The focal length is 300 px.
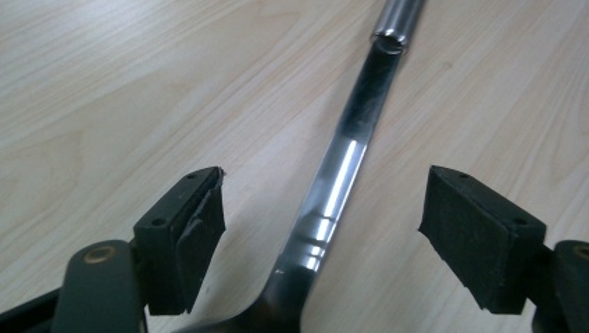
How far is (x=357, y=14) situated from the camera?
0.186 metres

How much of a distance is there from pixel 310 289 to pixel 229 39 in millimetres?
136

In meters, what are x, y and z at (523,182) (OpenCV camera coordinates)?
(0.116, 0.008, 0.152)

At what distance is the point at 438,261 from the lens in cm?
13.1

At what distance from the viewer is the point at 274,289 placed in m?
0.120

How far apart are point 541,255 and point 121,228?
0.452ft

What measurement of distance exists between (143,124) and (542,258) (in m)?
0.152

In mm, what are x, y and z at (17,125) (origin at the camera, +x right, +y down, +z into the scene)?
(-126, -19, 135)

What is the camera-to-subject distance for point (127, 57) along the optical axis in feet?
0.511

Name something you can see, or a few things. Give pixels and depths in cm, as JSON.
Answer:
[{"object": "handle", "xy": [341, 172], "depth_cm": 14.2}]

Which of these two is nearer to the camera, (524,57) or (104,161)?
(104,161)

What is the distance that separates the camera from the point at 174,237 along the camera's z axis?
0.064 m

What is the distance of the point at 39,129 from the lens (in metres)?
0.136

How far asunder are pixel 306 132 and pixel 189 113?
5.8 centimetres

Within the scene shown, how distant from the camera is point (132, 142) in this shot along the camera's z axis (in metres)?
0.138

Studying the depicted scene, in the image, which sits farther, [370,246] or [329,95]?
[329,95]

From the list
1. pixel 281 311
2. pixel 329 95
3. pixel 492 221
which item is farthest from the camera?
pixel 329 95

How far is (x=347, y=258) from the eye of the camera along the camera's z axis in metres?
0.128
